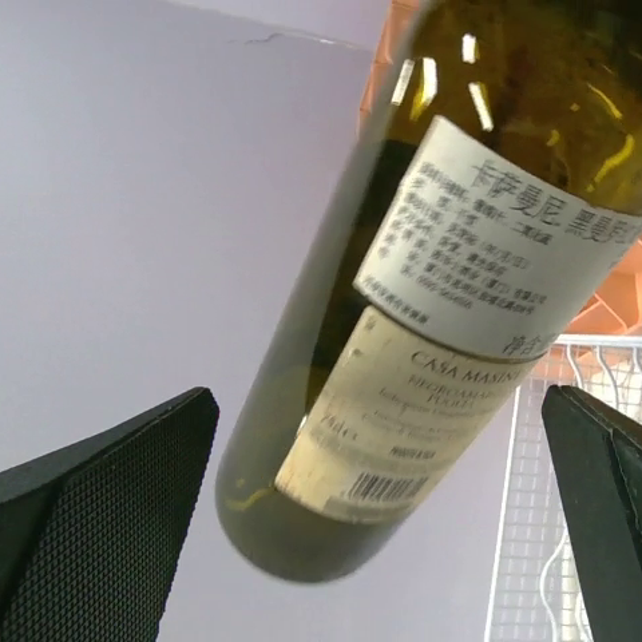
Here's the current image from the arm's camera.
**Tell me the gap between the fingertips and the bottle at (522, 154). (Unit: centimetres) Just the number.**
7.0

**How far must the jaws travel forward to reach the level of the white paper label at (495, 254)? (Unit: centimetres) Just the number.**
1.0

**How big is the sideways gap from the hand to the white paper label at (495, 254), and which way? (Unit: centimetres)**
right: 2.6

